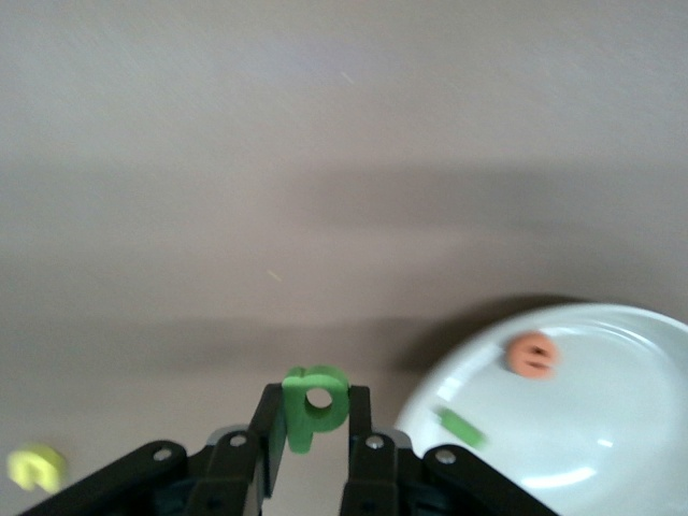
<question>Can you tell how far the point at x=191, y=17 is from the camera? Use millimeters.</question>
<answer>Maybe 186 mm.</answer>
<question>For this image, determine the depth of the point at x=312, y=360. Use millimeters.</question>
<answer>Somewhere near 237 mm.</answer>
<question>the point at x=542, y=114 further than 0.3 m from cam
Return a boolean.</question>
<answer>False</answer>
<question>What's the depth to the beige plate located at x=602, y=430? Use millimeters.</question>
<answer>250 mm, roughly.</answer>
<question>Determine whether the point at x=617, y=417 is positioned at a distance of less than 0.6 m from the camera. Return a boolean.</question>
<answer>True</answer>
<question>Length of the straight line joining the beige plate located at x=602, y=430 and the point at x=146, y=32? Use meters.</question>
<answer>They're about 0.328 m apart.</answer>
